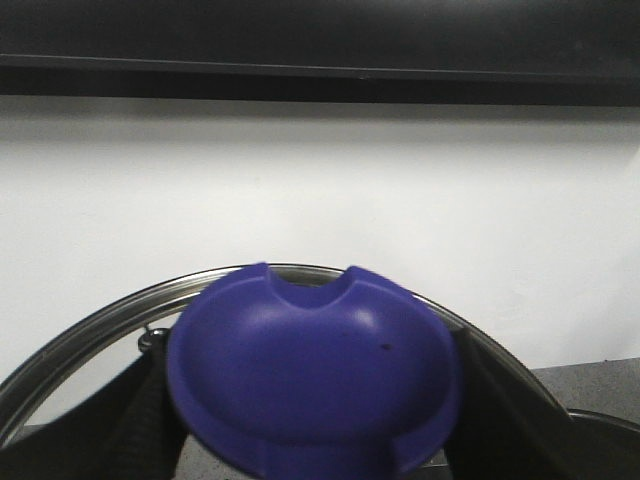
In this photo, of the spot at 361,29 and the spot at 308,313, the one closer to the camera is the spot at 308,313.
The spot at 211,176 is at a depth of 15.2 inches.
The distance between the lens and the spot at 249,426 is 3.8 inches.
The z-distance from the camera to the spot at 95,175 is 14.5 inches.
The spot at 426,202 sits 17.3 inches from the camera.
Seen from the camera, the spot at 194,289 lies at a depth of 7.3 inches.
